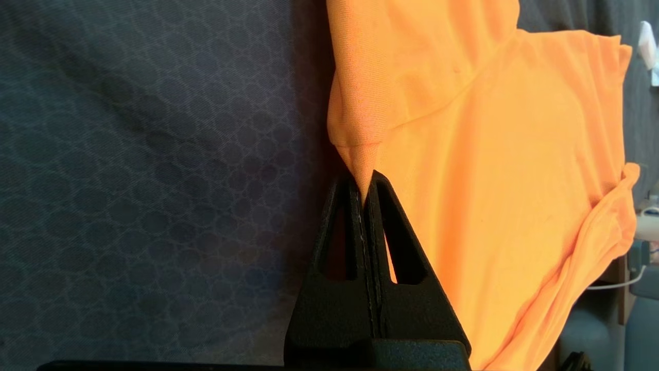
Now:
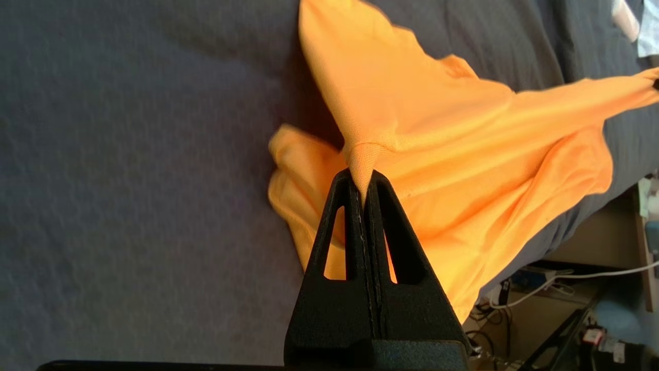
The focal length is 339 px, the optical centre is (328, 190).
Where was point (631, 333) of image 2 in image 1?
[602, 344]
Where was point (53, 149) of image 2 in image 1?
out of view
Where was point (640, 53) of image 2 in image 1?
[653, 82]
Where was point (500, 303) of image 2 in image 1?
hidden
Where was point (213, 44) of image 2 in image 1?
[259, 245]
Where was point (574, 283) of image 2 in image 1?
hidden
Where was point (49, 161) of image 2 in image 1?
out of view
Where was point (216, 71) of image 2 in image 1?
[263, 289]
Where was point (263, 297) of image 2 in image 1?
out of view
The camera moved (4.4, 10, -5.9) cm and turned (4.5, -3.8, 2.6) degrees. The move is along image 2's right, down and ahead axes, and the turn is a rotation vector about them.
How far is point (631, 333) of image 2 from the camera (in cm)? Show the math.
Same point in image 1: (602, 344)
Lens distortion: small
Corrected for the turn = (602, 344) rotated by (-4.5, 3.8, -2.6) degrees = (662, 373)
Shift in y = 373 − 333 = 40 px
Pixels from centre = 373 − 190 = 183 px
Depth = (focal length × move down − pixels from centre × move ahead) ÷ shift = (339 × 10 − 183 × (-5.9)) ÷ 40 = (3390 − (-1079.7)) ÷ 40 = 4469.7 ÷ 40 = 111.7 cm
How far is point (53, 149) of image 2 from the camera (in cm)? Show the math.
Same point in image 1: out of view, so can't triangulate
Depth ≈ 12.6 cm
